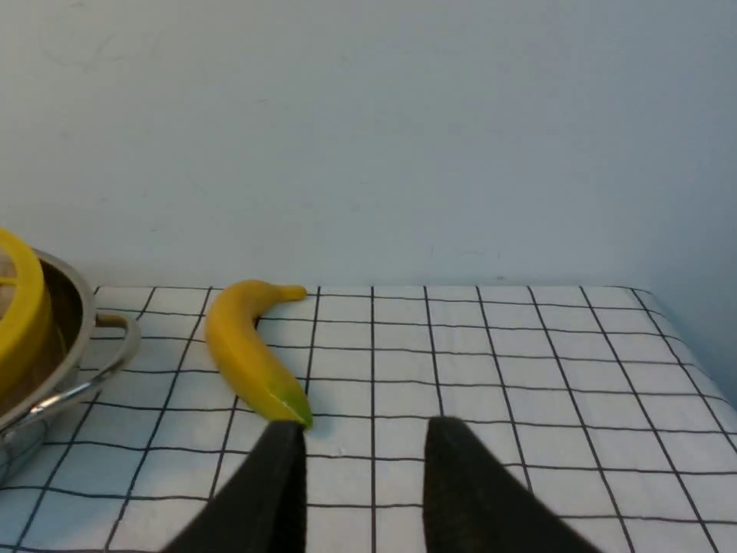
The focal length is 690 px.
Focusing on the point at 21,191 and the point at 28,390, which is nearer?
the point at 28,390

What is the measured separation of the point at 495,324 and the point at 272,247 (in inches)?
7.95

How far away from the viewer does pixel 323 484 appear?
0.42 m

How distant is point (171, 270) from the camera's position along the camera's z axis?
24.15 inches

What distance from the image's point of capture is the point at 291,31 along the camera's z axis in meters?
0.52

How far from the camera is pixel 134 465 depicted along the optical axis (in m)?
0.42

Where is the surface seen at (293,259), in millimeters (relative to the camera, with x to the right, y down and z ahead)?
(-66, -15, 614)

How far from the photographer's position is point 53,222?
586 millimetres

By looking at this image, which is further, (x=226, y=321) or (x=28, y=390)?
(x=226, y=321)

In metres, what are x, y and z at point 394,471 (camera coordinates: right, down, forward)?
(0.016, 0.121, 0.429)

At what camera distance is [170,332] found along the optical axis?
550 millimetres

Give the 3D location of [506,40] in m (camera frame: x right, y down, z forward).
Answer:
(0.102, -0.175, 0.526)

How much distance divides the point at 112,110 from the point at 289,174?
14.6cm

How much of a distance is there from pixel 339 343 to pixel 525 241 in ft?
0.64

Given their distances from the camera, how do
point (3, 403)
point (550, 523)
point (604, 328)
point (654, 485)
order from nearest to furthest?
point (550, 523)
point (3, 403)
point (654, 485)
point (604, 328)

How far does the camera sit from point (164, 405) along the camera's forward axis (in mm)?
473

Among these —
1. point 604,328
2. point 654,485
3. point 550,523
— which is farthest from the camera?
point 604,328

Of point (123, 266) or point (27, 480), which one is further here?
point (123, 266)

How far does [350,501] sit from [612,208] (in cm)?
35.0

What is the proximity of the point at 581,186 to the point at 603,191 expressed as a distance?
20mm

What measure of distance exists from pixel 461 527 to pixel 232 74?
491mm

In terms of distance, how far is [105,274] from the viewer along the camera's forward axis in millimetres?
612

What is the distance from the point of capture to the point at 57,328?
0.45 metres
